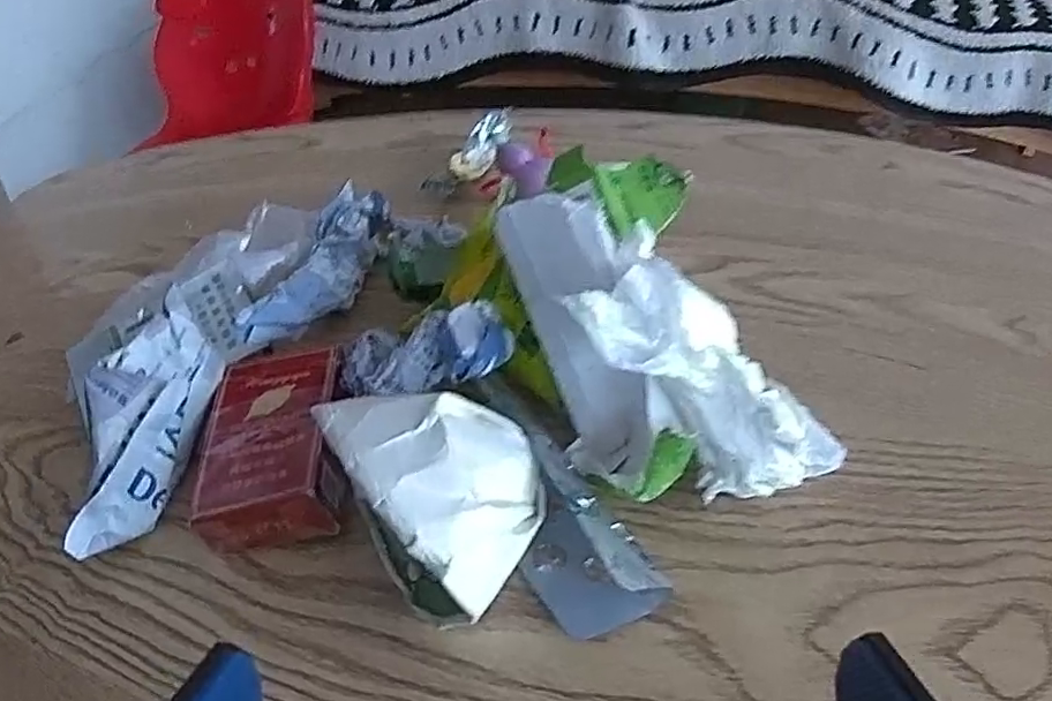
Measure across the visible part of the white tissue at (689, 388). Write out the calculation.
Physical span: about 3.6 cm
Endpoints: (651, 421), (738, 348)
Apparent span = sqrt((738 - 651)^2 + (421 - 348)^2) = 114 px
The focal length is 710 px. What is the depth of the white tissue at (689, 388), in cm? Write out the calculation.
Depth = focal length * physical span / apparent span = 710 * 3.6 / 114 = 22.4 cm
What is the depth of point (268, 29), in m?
0.92
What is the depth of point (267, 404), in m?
0.27
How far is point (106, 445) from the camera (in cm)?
23.8
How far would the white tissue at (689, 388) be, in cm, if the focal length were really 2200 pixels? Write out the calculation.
Depth = focal length * physical span / apparent span = 2200 * 3.6 / 114 = 69.5 cm
